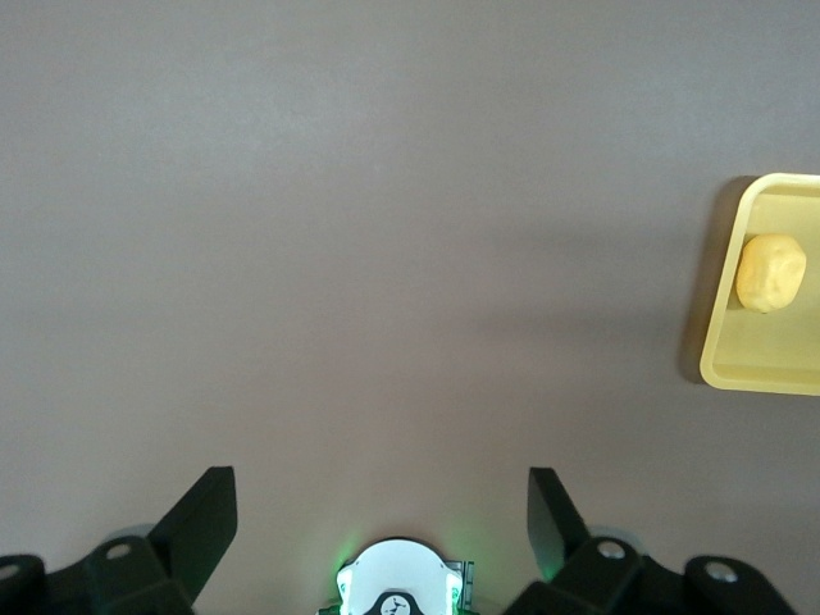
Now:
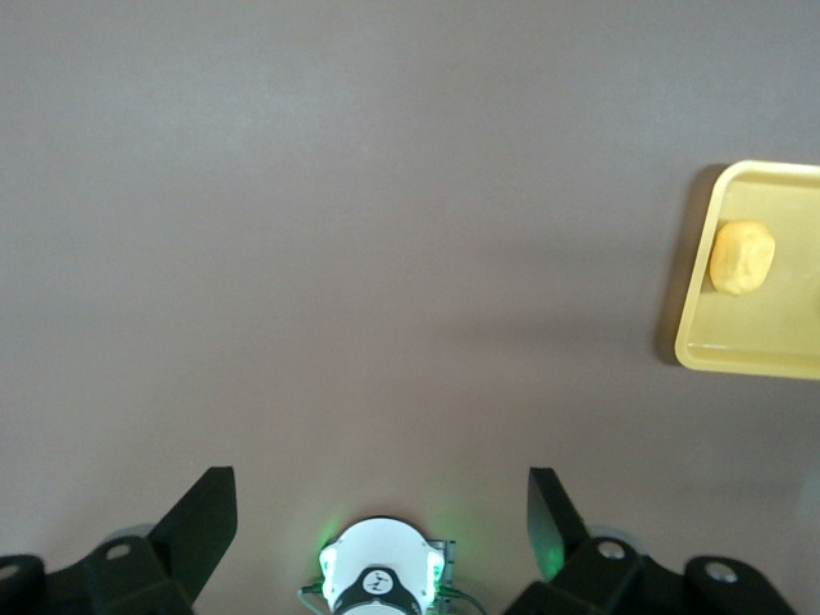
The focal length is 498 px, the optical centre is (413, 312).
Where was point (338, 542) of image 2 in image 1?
[355, 564]
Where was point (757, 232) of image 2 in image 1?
[787, 247]
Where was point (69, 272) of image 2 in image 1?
[83, 296]
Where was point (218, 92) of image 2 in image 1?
[227, 114]
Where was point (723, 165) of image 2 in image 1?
[750, 178]
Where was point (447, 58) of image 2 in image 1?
[460, 74]
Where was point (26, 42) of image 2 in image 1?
[38, 70]
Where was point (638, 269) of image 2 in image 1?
[661, 286]
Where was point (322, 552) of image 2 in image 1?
[339, 574]
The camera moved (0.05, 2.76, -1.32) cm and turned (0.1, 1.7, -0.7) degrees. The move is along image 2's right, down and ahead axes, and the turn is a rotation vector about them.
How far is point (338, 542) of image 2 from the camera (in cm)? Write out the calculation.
In image 1: (355, 564)
Lens distortion: small
With the camera's turn undone = (355, 564) rotated by (-0.1, -1.7, 0.7) degrees = (337, 565)
Disparity in y = 565 − 542 = 23 px
Pixels from centre = 565 − 312 = 253 px
Depth = (focal length × move down − pixels from centre × move ahead) / disparity = (498 × 2.76 − 253 × (-1.32)) / 23 = (1374.48 − (-333.96)) / 23 = 1708.44 / 23 = 74.3 cm
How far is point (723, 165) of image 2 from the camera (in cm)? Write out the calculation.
In image 1: (750, 178)
Lens distortion: small
With the camera's turn undone = (750, 178) rotated by (-0.1, -1.7, 0.7) degrees = (730, 185)
Disparity in y = 185 − 165 = 20 px
Pixels from centre = 185 − 312 = -127 px
Depth = (focal length × move down − pixels from centre × move ahead) / disparity = (498 × 2.76 − (-127) × (-1.32)) / 20 = (1374.48 − 167.64) / 20 = 1206.84 / 20 = 60.3 cm
